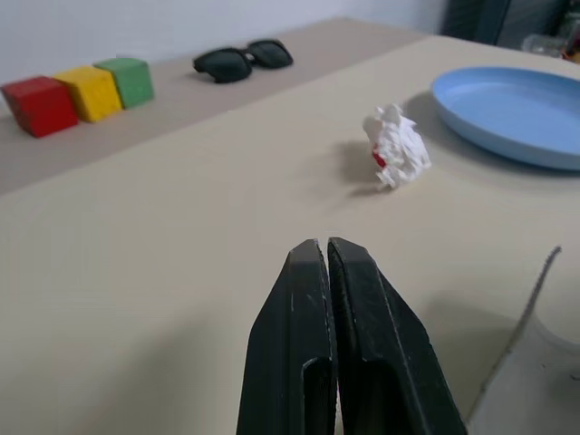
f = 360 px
Q1. Is the camera more than 2 inches away from the spot at pixel (333,345)?
A1. Yep

Q2. How far is the spot at pixel (258,324) to the spot at pixel (2,245)?
A2. 8.8 inches

Q3. Which is the more faraway one, the spot at pixel (2,245) or the spot at pixel (483,323)?
A3. The spot at pixel (2,245)

Q4. Need the farther of the spot at pixel (258,324) and the spot at pixel (410,94) from the camera.
A4. The spot at pixel (410,94)

Q5. Check: the spot at pixel (335,389) nearer than 3 inches to camera?
A5. Yep

